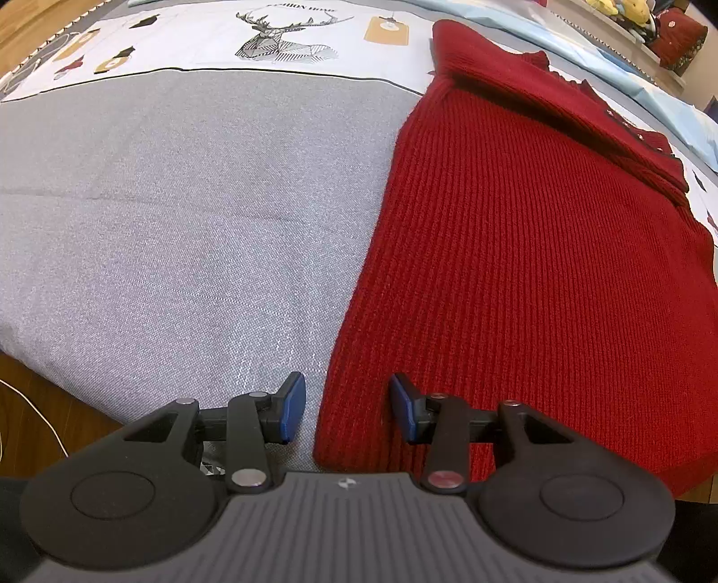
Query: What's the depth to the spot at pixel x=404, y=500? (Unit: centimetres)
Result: roughly 5.5 cm
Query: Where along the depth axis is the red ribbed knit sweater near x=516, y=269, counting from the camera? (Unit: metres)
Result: roughly 0.199 m
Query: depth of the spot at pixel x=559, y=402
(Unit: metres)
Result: roughly 0.164 m
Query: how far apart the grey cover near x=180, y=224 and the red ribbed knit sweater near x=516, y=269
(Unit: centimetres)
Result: roughly 22.6 cm
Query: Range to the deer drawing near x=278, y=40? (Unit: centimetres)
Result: roughly 32.5 cm
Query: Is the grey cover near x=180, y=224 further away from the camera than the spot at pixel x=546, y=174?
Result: no
